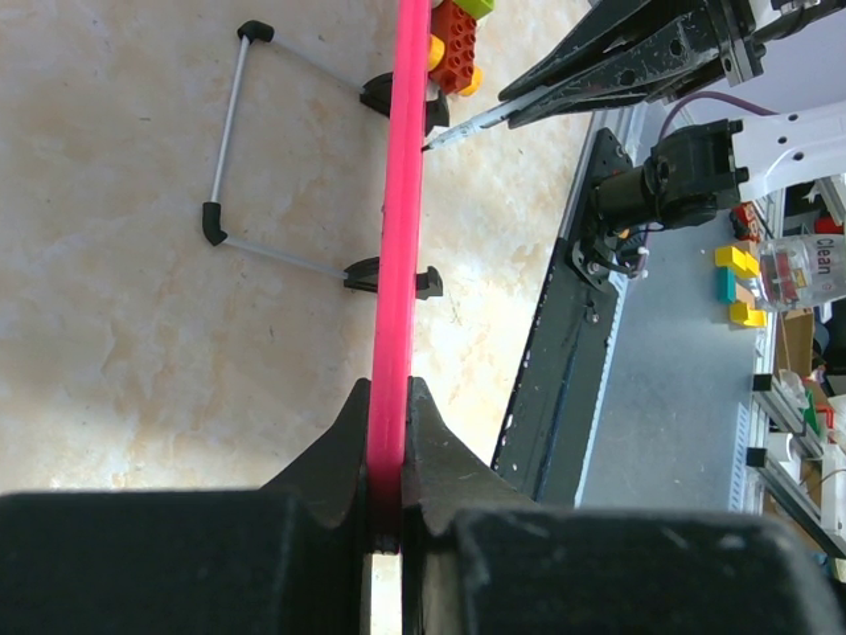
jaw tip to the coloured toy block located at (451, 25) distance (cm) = 42.4
